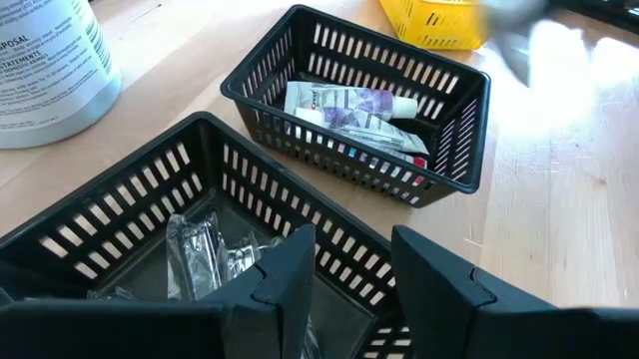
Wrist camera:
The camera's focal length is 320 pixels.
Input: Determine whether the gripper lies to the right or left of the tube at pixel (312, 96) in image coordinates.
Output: right
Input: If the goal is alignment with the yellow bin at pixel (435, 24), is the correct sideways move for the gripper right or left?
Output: right
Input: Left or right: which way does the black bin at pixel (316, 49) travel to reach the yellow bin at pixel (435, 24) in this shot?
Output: right
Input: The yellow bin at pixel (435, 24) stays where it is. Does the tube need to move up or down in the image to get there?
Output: up
